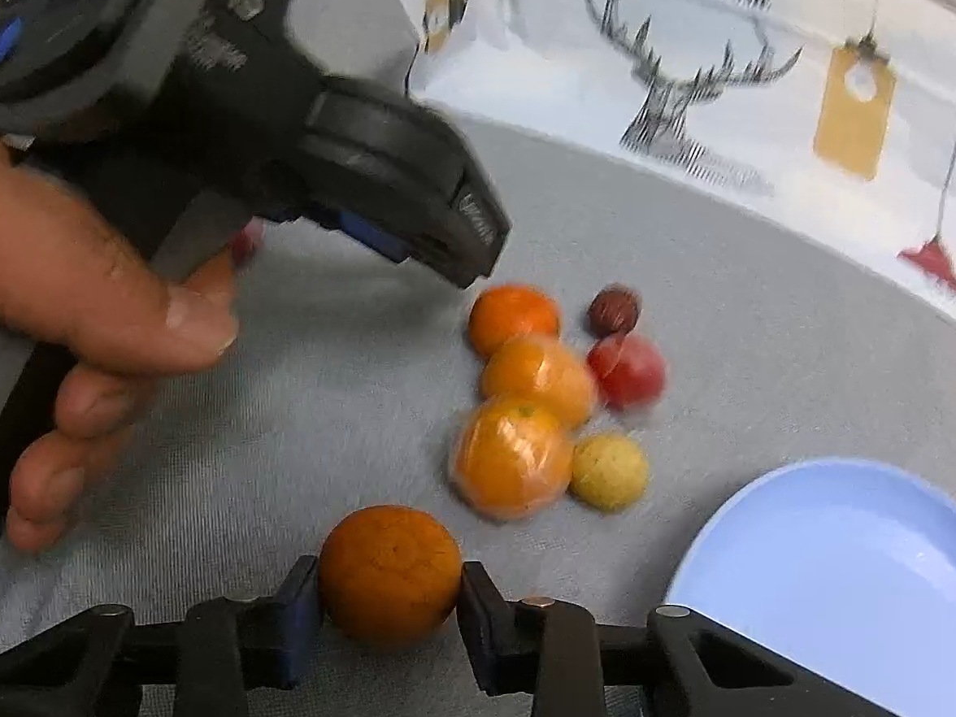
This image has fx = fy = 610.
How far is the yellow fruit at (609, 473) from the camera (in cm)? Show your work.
Real size ≈ 2.6 cm
Edge pixels: (607, 509), (613, 432)
Size in pixels = √((613 − 607)² + (509 − 432)²) = 77 px
Depth = focal length × real size / size in pixels = 610 × 2.6 / 77 = 20.6 cm
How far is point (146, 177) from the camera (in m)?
0.101
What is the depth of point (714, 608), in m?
0.160
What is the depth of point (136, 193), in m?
0.101
